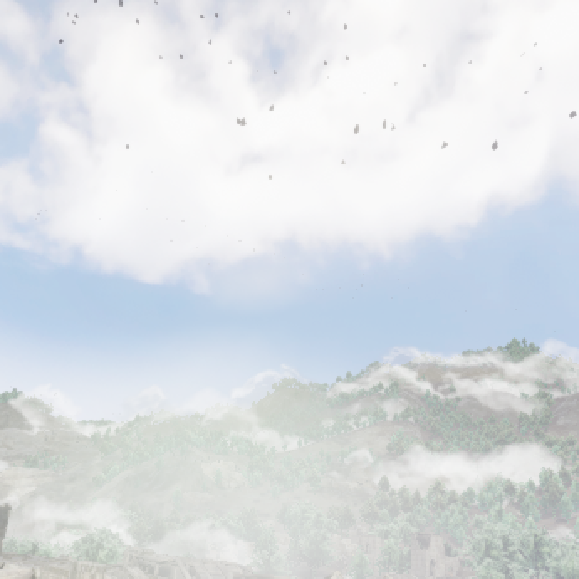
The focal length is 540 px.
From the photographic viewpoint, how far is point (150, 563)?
52.2m

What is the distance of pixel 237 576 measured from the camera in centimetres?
4226

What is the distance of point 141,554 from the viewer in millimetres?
54660

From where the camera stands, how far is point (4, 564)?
36.7ft

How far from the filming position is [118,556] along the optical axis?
237 feet
